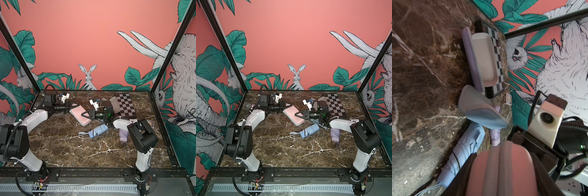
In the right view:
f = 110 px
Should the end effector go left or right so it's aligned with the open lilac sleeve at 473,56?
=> Left
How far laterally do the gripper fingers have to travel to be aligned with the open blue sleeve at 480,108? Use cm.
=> Left by 4.8 cm
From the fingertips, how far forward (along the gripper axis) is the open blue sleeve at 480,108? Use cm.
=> 16.5 cm
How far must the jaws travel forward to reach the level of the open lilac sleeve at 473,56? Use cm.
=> 25.5 cm
